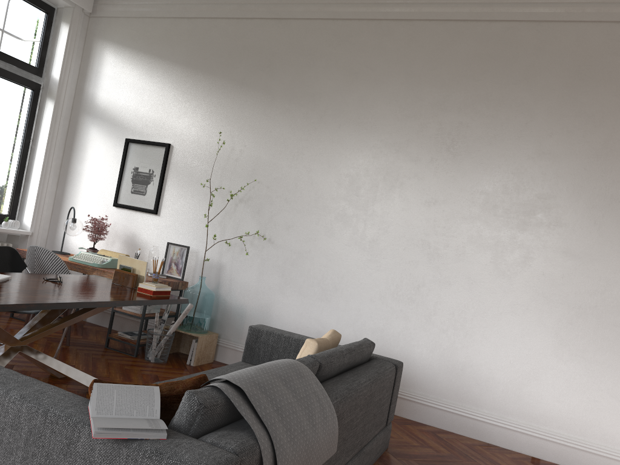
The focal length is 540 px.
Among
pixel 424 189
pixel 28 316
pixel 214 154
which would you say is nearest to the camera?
pixel 424 189

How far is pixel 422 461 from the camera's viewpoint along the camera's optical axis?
3825 mm

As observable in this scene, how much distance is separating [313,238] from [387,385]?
6.69 ft

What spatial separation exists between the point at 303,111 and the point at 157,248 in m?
2.11

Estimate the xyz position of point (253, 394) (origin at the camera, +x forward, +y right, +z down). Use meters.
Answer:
(2.04, -0.21, 0.57)

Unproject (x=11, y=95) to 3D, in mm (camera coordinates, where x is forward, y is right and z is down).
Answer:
(6232, -3462, -1728)

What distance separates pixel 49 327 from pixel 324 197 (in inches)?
108

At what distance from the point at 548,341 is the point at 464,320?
0.69m

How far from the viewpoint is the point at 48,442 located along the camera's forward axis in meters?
1.80

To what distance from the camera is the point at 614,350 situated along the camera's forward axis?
4268mm

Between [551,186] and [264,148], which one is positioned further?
[264,148]

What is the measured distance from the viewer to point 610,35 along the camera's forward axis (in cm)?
445

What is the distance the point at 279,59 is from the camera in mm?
5625

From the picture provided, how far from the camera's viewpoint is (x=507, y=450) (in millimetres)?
4437

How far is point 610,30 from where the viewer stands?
4461 millimetres

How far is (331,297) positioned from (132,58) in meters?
3.77

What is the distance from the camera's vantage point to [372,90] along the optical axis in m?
5.21

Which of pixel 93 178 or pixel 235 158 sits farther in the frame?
pixel 93 178

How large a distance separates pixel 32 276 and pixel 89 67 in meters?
3.65

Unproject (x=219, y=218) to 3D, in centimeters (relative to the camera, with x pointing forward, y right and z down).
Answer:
(575, -97, -27)

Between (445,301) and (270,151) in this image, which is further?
(270,151)

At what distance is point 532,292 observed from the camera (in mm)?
4531

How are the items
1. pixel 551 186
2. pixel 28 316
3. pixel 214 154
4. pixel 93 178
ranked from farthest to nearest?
pixel 93 178 → pixel 214 154 → pixel 28 316 → pixel 551 186
